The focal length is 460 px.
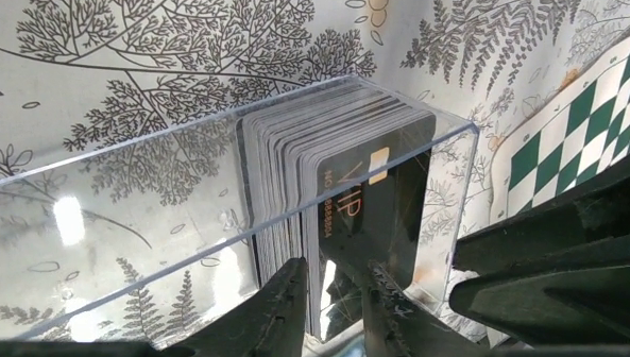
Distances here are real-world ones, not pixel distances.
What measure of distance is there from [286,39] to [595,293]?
0.459 ft

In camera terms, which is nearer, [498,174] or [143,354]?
[143,354]

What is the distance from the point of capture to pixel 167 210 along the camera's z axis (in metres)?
0.17

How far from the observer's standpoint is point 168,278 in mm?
180

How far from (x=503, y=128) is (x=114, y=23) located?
0.24 metres

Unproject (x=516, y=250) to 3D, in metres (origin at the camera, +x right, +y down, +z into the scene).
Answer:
(0.085, 0.030, 0.185)

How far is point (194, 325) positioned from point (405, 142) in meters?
0.12

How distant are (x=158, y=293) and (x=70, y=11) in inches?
4.13

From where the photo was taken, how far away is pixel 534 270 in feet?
0.51

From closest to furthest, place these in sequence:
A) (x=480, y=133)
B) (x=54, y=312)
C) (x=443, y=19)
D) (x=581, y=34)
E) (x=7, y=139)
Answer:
(x=7, y=139), (x=54, y=312), (x=443, y=19), (x=480, y=133), (x=581, y=34)

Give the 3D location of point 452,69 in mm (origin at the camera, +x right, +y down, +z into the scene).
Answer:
(70, -55, 232)

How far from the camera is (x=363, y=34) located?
0.19 meters

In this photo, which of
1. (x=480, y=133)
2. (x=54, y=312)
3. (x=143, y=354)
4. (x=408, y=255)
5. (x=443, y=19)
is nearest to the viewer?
(x=143, y=354)

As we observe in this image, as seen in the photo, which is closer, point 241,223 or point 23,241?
point 23,241

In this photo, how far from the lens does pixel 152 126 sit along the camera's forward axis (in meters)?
0.15

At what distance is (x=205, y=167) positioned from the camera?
0.551ft

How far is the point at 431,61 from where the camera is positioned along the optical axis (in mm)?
219

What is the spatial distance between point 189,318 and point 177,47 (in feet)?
0.37

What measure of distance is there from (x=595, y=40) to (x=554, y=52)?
5.9cm

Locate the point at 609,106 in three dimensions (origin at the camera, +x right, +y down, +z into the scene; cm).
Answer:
(26.0, -6.3, 39.2)

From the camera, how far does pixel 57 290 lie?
15.3 cm

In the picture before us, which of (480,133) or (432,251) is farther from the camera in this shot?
(432,251)

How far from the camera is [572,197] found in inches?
6.82
